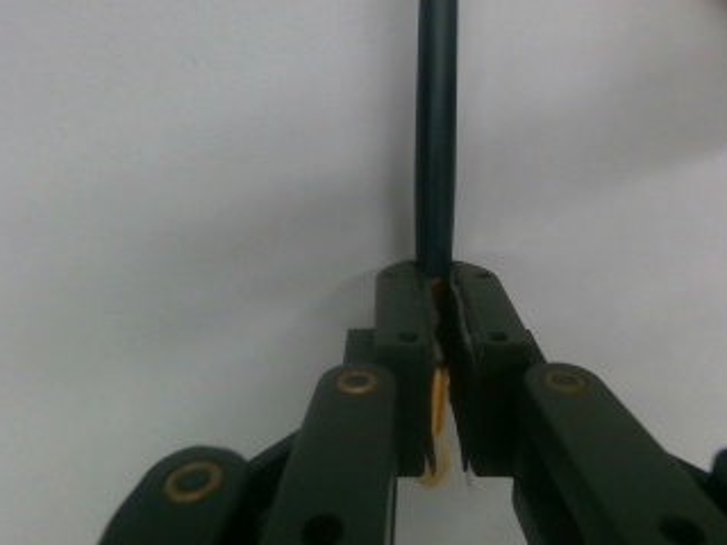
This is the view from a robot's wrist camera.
| 3D dist point <391, 389> to the thin dark brush at <432, 137> | 1.7 in |
| camera-to-thin dark brush at <432, 137> distance | 3.3 in |
| distance camera to point <341, 32> | 4.1 in |
| point <44, 416> range from camera | 4.5 in |
| point <391, 389> range from camera | 2.7 in |
| sensor-to-point <296, 334> distance | 4.6 in |
